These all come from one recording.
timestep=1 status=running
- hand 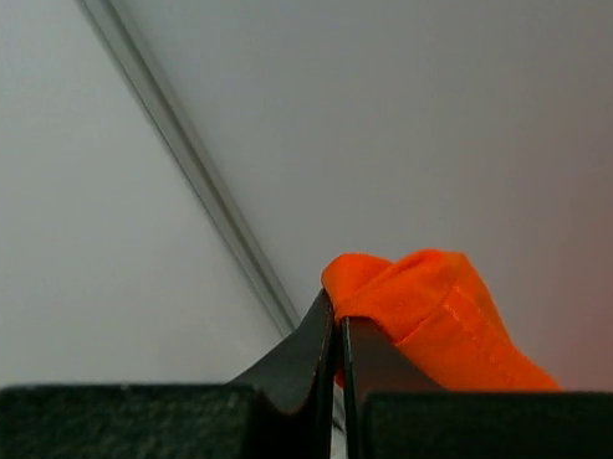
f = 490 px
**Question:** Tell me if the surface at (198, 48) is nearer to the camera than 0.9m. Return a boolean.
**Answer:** true

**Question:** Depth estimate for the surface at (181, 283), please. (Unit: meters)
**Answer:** about 0.605m

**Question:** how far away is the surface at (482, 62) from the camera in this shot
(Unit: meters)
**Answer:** about 0.247m

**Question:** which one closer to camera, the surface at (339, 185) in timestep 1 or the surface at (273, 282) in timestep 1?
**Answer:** the surface at (339, 185) in timestep 1

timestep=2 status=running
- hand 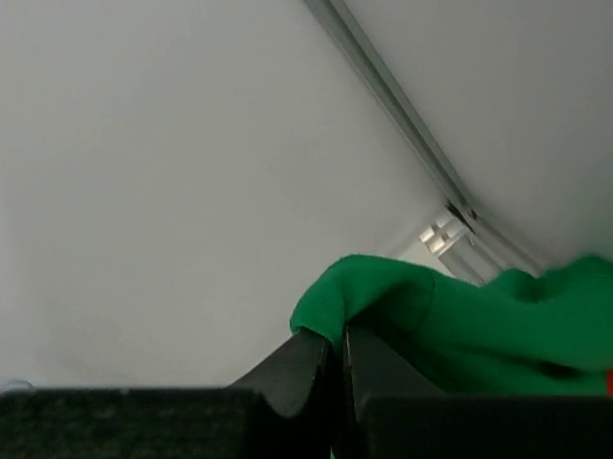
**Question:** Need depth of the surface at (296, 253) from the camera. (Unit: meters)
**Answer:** about 0.722m

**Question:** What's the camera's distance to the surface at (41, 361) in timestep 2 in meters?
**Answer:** about 0.671m

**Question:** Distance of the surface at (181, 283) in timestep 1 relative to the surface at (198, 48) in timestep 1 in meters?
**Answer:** about 0.281m

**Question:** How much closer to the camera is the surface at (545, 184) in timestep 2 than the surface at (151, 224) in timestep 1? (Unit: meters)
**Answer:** 0.144m

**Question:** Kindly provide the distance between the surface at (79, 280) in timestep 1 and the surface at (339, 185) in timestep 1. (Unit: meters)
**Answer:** about 0.306m

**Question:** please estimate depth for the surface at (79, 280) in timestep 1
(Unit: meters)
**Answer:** about 0.533m

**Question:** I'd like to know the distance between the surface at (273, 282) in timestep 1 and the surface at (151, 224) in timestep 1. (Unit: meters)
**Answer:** about 0.181m

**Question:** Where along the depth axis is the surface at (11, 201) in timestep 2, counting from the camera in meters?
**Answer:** about 0.555m

